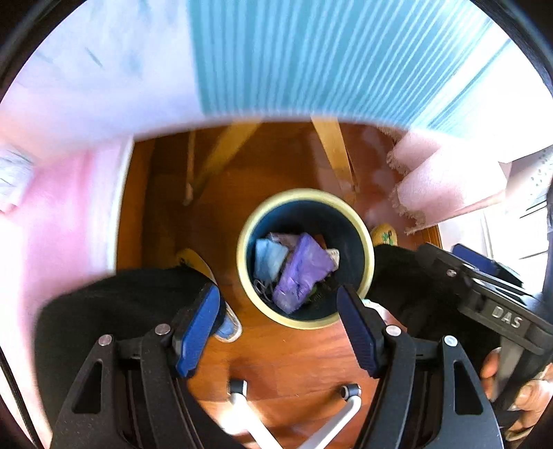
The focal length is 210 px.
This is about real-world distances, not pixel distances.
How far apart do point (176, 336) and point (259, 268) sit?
375 mm

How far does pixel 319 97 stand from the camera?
3.33 inches

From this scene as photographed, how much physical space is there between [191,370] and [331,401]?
26.06 inches

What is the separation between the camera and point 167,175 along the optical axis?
2.027 feet

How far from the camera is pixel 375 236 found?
58.9cm

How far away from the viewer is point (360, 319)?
8.2 centimetres

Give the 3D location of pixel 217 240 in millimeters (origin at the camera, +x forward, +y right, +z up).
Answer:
(585, -162, -20)

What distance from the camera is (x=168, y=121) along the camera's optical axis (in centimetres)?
8.4

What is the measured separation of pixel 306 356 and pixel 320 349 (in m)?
0.05

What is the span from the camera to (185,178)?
622mm

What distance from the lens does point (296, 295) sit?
1.256 feet

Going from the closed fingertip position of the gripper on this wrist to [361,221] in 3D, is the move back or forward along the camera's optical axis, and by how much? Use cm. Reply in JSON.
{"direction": "forward", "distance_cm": 24.1}

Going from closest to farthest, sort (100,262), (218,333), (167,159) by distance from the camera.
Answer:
(100,262) → (218,333) → (167,159)

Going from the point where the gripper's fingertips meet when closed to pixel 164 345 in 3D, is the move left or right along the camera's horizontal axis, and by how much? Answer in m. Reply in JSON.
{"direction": "left", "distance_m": 0.042}

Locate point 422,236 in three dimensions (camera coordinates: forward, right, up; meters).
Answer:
(0.655, 0.547, -0.010)

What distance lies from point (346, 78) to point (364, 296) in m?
0.34

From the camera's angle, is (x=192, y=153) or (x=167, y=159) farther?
(x=167, y=159)

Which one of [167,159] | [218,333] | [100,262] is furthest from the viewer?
[167,159]

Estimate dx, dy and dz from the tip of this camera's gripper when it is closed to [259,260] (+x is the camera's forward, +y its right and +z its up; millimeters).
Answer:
(315, -34, -22)

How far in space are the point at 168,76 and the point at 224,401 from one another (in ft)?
2.26

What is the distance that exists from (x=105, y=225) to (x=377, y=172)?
0.82 metres

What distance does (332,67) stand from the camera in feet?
0.22

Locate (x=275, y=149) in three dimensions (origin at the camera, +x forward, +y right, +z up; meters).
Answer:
(0.684, -0.001, 0.284)

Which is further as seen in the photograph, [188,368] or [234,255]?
[234,255]

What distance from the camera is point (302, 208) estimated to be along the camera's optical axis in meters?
0.42

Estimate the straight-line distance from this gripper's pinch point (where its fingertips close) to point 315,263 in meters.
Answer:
0.29

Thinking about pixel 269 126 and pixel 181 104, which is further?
pixel 269 126
